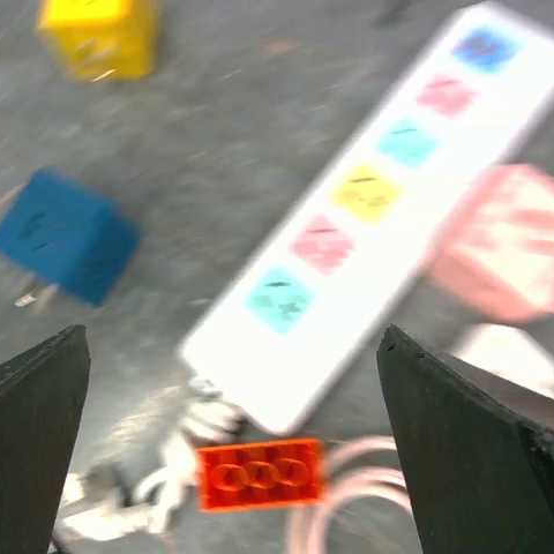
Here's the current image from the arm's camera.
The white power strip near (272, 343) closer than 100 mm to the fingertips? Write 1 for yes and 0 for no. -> 0
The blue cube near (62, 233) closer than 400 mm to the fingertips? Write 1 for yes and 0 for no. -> 1
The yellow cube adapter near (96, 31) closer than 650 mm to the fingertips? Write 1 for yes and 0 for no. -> 1
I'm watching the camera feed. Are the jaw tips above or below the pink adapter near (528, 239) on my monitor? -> below
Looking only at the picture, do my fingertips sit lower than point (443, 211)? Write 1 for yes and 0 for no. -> 1
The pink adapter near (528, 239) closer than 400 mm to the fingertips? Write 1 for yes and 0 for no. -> 1
